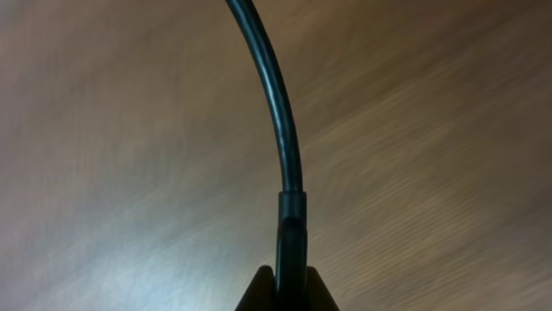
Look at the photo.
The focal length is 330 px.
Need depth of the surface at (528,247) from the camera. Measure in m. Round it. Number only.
0.15

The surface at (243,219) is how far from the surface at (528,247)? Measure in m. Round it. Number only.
0.15

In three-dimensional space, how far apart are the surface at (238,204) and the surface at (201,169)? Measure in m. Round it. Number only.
0.04

